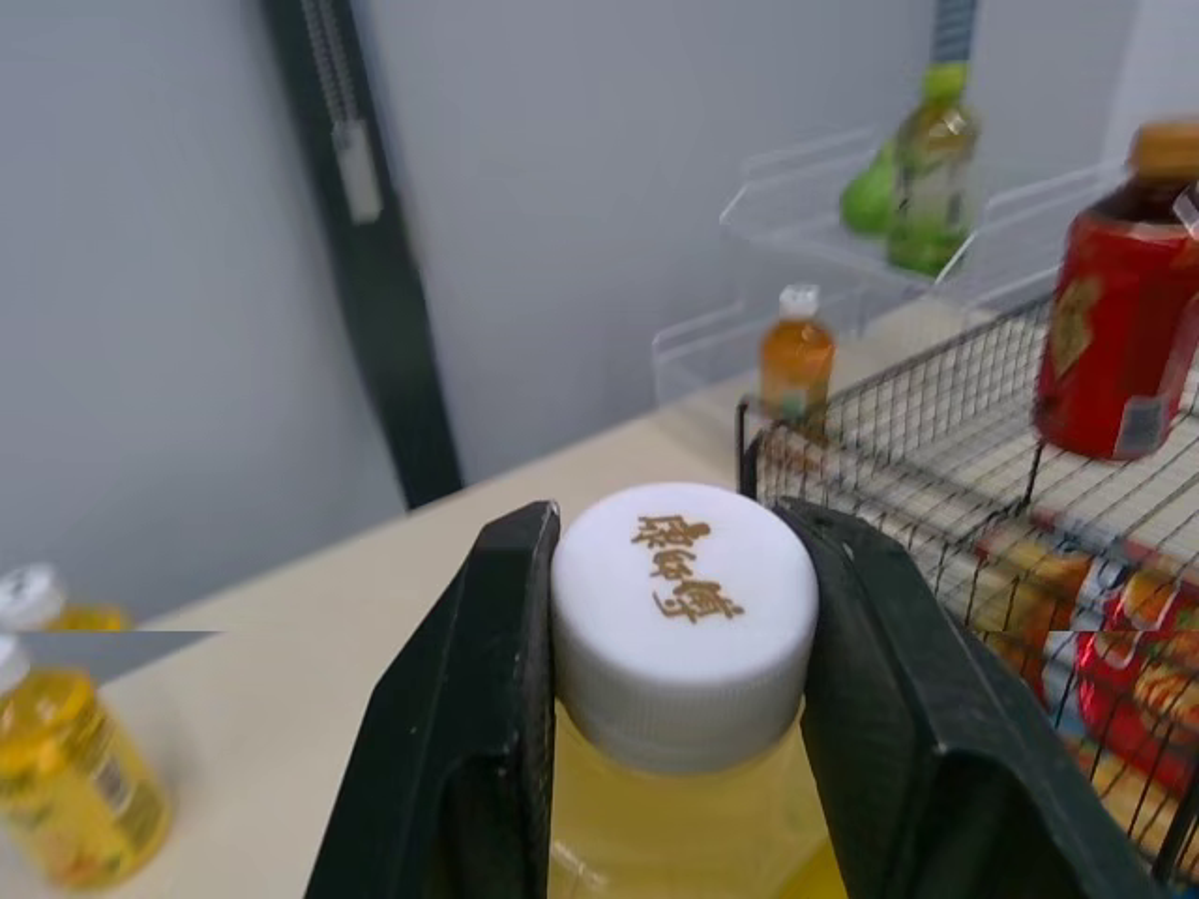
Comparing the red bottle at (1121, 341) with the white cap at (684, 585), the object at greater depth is the red bottle.
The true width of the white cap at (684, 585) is 2.7 cm.
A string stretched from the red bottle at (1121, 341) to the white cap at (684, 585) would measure 33.6 cm.
